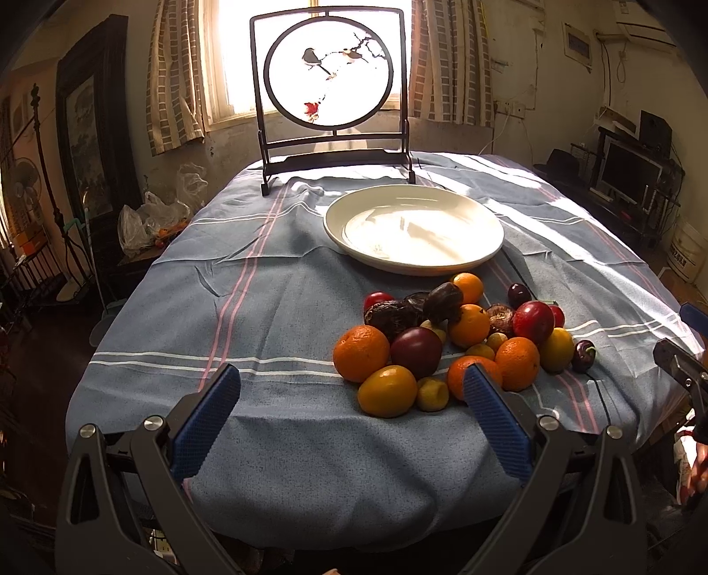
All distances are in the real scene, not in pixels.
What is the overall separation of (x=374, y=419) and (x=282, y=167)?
607 millimetres

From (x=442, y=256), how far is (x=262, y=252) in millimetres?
245

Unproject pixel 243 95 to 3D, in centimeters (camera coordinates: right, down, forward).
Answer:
(-55.9, -101.0, 106.2)

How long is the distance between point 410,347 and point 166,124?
134.5 centimetres

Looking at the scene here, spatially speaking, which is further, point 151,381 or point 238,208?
point 238,208

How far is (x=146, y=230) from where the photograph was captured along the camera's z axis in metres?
0.97

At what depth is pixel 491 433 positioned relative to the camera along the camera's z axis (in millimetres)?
80

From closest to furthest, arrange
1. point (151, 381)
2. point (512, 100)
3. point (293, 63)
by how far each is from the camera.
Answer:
point (151, 381), point (293, 63), point (512, 100)

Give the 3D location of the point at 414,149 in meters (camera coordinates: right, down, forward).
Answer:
(0.313, -0.694, 1.184)

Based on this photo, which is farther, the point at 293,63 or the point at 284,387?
the point at 293,63

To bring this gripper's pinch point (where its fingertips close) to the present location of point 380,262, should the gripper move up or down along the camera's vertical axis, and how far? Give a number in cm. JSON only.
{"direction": "up", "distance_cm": 6.5}

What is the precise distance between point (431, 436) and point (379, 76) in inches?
27.33

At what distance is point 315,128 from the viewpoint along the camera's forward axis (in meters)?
0.55

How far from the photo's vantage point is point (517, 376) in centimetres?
17.0

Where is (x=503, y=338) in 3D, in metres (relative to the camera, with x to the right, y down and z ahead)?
(0.132, 0.041, 0.208)

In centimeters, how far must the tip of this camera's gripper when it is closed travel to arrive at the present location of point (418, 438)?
7.4

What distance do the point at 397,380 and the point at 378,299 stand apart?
0.10 metres

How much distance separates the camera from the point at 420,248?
0.35m

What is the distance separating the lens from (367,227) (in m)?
0.40

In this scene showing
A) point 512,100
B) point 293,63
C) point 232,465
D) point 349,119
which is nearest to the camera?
point 232,465

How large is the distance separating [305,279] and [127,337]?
234 mm

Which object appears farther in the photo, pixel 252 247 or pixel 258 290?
pixel 252 247

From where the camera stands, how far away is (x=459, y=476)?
0.403 ft

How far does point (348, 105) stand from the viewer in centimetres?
53.3

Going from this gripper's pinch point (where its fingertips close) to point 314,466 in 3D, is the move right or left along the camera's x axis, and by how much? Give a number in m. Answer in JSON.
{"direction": "left", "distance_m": 0.023}

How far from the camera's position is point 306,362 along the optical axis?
0.748 feet

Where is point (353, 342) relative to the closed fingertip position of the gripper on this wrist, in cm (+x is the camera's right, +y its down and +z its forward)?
(0.2, 0.2, 6.4)
